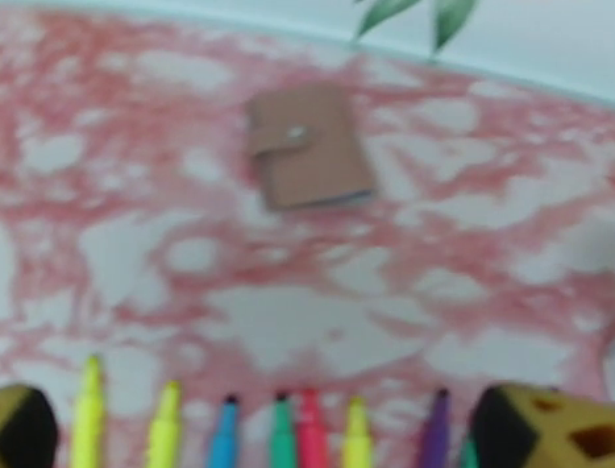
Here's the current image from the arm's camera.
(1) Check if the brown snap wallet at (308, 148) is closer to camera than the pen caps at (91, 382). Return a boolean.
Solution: false
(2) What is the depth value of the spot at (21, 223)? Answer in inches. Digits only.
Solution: 13.2
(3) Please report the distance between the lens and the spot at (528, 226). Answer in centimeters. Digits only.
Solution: 39.8
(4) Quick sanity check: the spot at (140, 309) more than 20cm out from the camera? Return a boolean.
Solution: true
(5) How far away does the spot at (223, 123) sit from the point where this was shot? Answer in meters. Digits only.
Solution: 0.408
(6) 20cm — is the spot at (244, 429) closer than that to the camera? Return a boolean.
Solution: false
